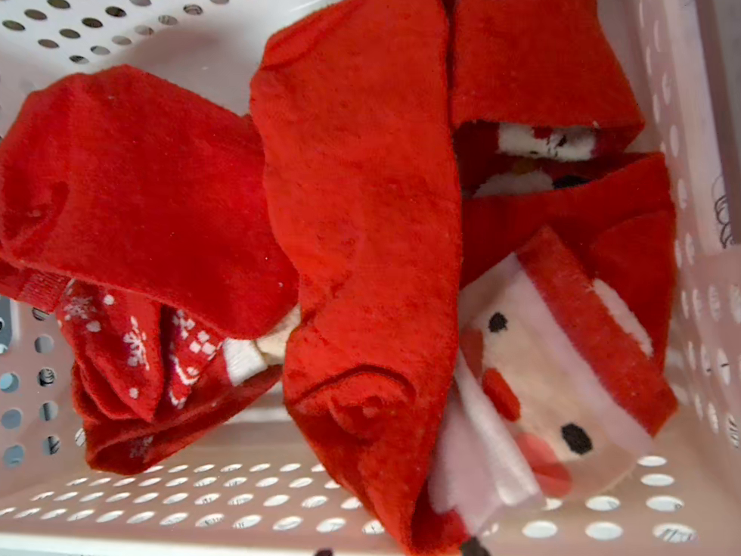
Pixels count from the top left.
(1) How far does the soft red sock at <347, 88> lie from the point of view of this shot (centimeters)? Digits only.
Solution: 16.9
